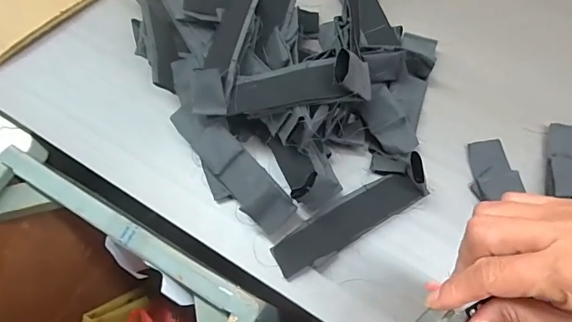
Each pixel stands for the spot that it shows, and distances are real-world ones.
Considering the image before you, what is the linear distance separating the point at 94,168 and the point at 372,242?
375 mm

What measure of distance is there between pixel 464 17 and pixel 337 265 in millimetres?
424

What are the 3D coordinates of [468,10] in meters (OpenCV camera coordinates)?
(0.279, -0.230, 0.626)

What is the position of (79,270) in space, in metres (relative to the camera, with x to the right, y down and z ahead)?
(-0.412, 0.220, 0.883)

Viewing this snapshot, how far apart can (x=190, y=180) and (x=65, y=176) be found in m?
0.179

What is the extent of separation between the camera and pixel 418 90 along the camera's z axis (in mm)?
545

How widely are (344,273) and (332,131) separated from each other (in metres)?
0.169

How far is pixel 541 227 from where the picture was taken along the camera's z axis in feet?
0.605

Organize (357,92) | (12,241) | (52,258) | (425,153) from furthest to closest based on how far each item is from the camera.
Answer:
(52,258) → (12,241) → (425,153) → (357,92)

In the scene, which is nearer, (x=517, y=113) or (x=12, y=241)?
(x=517, y=113)

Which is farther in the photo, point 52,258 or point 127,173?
point 52,258

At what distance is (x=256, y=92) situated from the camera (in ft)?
1.596

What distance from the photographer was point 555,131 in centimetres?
49.6

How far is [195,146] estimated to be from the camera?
1.739 ft

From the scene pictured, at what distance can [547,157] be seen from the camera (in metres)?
0.484

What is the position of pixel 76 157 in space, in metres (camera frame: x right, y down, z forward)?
(-0.278, -0.005, 0.589)

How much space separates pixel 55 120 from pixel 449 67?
0.555 meters

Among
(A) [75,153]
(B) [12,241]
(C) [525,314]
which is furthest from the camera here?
(B) [12,241]

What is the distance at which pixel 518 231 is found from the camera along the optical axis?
0.187 meters

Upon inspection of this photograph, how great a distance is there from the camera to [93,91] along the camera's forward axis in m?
0.620

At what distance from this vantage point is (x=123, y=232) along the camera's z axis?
53.3 centimetres

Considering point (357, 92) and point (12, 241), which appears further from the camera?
point (12, 241)

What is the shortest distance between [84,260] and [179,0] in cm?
56.7
